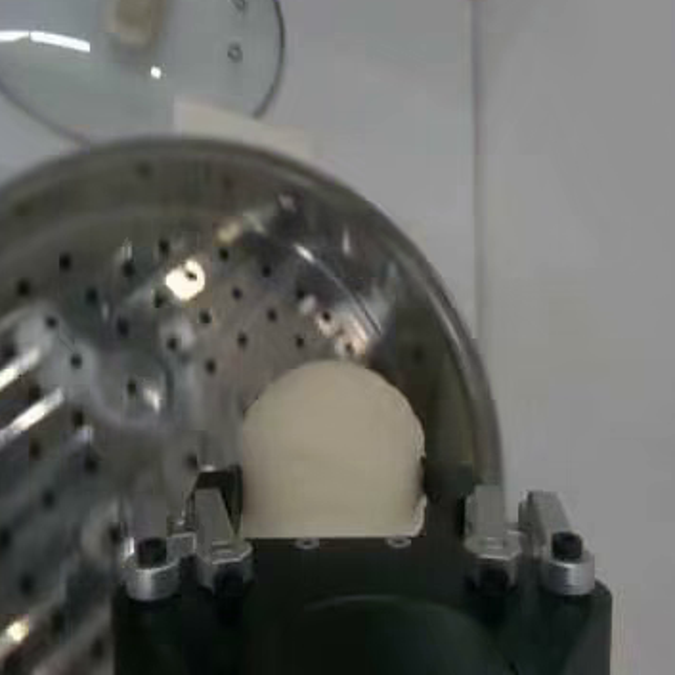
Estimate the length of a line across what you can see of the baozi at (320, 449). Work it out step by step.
True span ≈ 6.8 cm
Endpoints: (243, 449), (423, 449)
Span in the image = 423 - 243 = 180 px
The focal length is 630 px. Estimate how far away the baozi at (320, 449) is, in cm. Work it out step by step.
Distance = focal length × true span / span in the image = 630 × 6.8 / 180 = 23.8 cm
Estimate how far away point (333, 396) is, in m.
0.236
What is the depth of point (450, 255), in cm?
63.4
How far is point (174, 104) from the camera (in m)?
0.543
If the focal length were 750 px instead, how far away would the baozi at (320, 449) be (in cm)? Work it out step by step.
Distance = focal length × true span / span in the image = 750 × 6.8 / 180 = 28.3 cm
